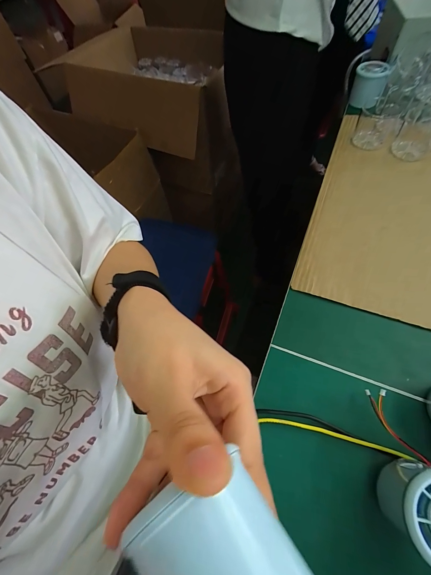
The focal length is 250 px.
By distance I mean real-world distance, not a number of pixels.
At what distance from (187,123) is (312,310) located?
2.314 feet

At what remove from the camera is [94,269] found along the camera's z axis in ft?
0.91

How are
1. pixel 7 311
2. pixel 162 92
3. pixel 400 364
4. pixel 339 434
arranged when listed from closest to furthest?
pixel 7 311 < pixel 339 434 < pixel 400 364 < pixel 162 92

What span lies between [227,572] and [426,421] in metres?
0.25

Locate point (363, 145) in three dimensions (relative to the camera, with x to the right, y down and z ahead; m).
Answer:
(0.263, -0.251, 0.451)

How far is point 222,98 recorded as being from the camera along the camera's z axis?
0.64 metres

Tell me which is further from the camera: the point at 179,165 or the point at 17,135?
the point at 179,165

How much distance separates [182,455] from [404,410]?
0.26 m

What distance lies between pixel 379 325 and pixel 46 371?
0.33 m

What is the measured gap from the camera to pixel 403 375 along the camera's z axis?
25.9 centimetres

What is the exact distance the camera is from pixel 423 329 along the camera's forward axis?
0.28 m

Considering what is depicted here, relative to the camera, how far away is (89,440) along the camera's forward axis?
265 mm

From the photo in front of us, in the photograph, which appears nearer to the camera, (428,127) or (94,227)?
(94,227)

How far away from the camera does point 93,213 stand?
0.25m

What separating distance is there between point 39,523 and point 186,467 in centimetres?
31.1

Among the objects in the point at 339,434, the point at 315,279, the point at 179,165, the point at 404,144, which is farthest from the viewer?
the point at 179,165

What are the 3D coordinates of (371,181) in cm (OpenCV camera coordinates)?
(24.4, -16.5, 39.8)

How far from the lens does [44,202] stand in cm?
21.3

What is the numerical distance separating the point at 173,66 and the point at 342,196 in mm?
917

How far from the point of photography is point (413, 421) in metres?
0.24

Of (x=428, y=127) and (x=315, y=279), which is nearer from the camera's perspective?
(x=315, y=279)

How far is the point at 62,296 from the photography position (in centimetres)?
22.7

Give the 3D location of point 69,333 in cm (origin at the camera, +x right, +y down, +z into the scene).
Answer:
(-12.9, 4.1, 22.4)
